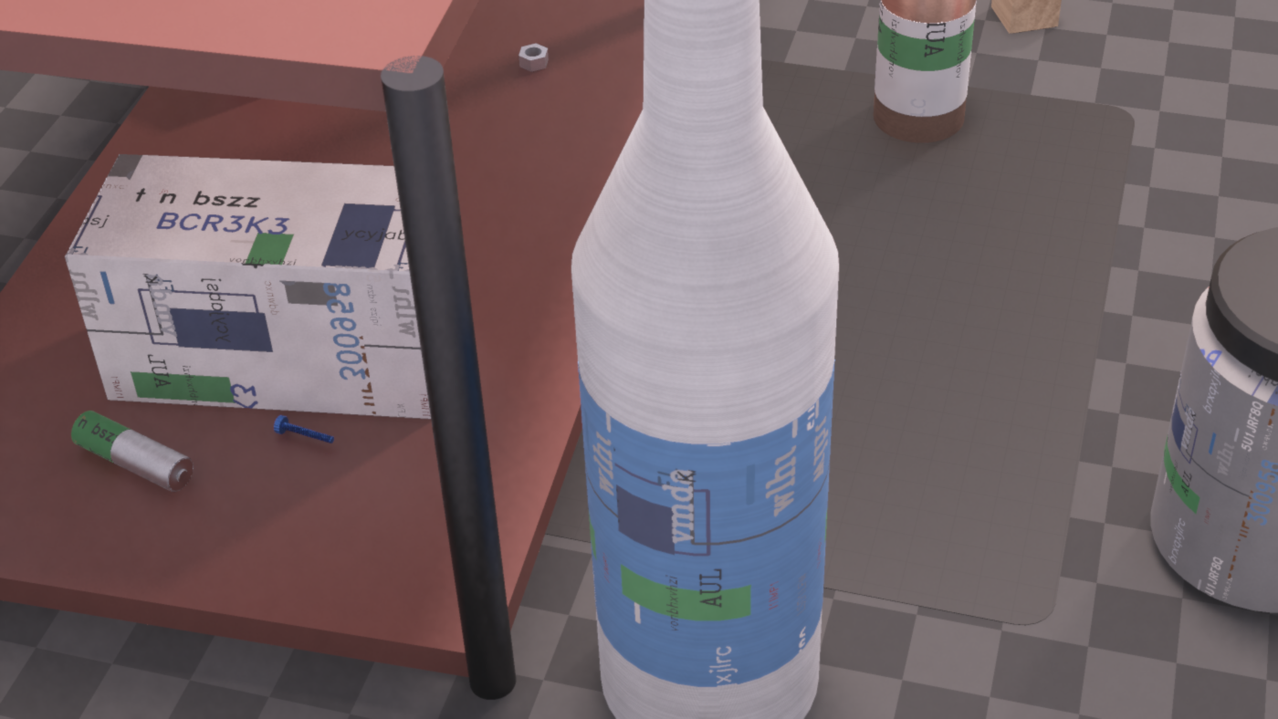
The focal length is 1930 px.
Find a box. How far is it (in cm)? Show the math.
Pixel: (250, 286)
Opposite edges: (244, 407), (255, 161)
Apparent span = √((255 - 244)² + (407 - 161)²) = 246 px
True span ≈ 9.6 cm
Depth = focal length · true span / apparent span = 1930 · 9.6 / 246 = 75.3 cm
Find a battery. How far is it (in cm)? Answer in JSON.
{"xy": [132, 451], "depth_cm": 72.5}
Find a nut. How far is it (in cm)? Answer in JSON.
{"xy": [533, 57], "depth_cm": 92.5}
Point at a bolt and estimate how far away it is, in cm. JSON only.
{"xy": [285, 426], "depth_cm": 74.5}
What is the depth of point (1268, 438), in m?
0.626
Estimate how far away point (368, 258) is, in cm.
70.8
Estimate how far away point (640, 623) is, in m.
0.608
